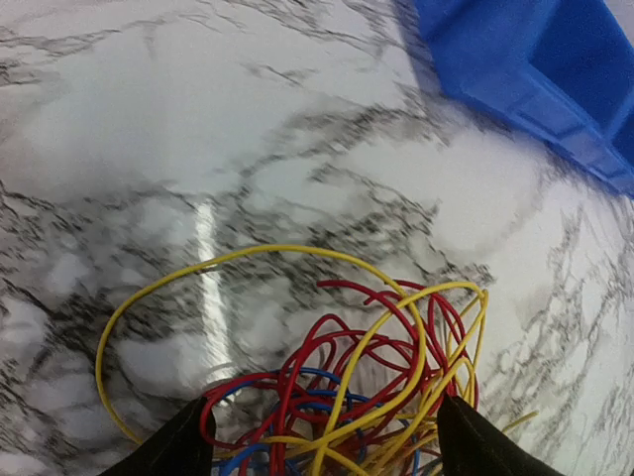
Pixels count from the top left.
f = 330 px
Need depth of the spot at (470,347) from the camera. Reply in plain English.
Around 155 mm.
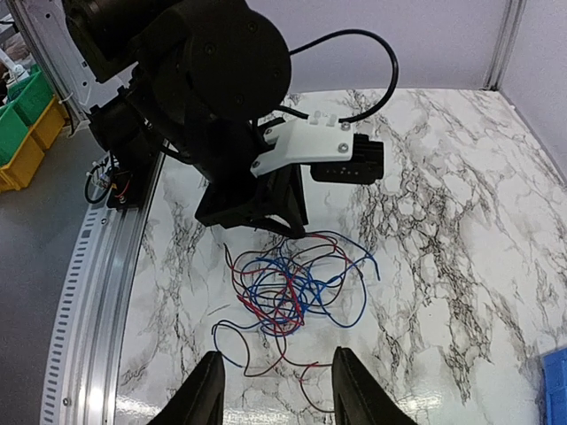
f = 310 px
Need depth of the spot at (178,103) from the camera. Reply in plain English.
Around 154 mm.
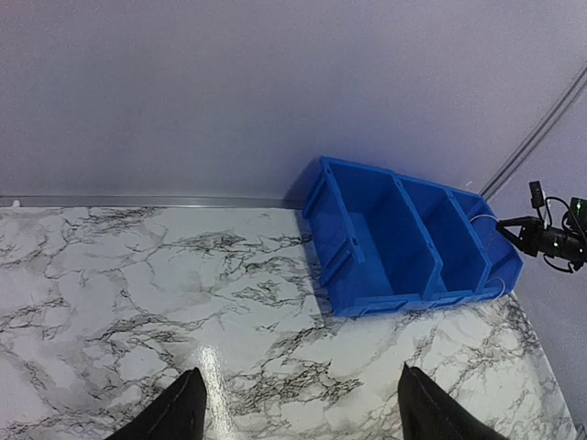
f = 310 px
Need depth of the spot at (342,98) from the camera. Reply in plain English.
Around 431 mm.
